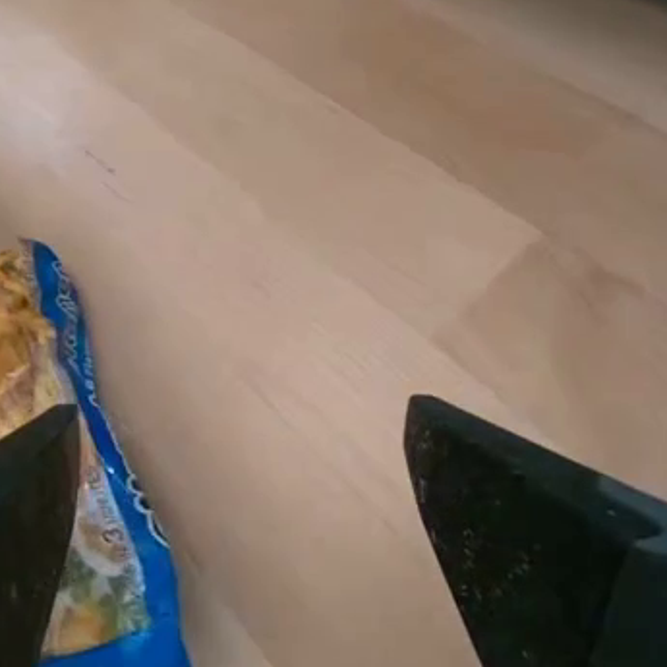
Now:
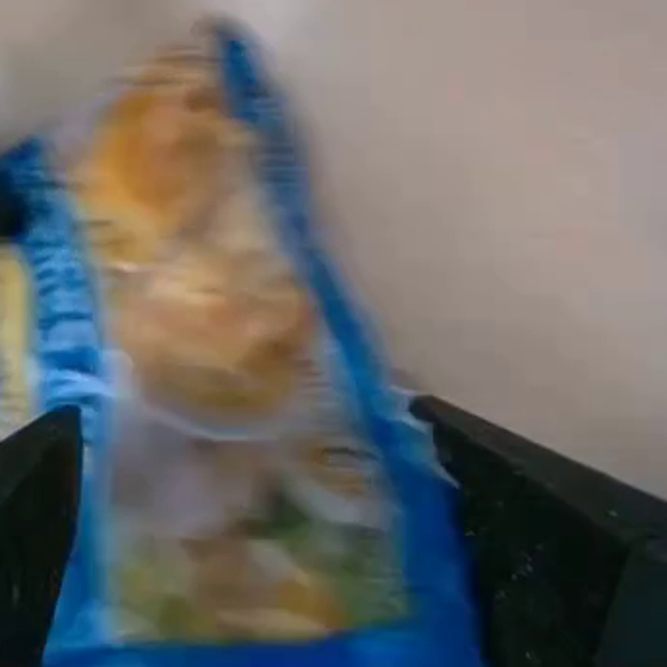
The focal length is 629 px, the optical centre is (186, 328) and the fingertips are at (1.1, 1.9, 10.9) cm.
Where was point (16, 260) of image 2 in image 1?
out of view
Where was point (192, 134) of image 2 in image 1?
[18, 324]
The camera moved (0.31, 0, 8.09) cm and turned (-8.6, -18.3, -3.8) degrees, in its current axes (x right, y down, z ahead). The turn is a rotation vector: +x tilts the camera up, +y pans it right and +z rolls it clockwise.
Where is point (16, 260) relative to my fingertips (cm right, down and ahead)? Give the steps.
In image 1: out of view, so can't triangulate
Depth ≈ 15.7 cm
Right of the camera = (x − centre x) × depth ÷ focal length = (16 − 186) × 15.7 ÷ 629 = -4.2 cm
Down from the camera = (y − centre y) × depth ÷ focal length = (260 − 328) × 15.7 ÷ 629 = -1.7 cm
Offset = (right, down, depth) − fingertips = (-4.2, -1.7, 15.7) − (1.1, 1.9, 10.9) = (-5.3, -3.6, 4.8) cm
Would the fingertips close on that exact spot? no
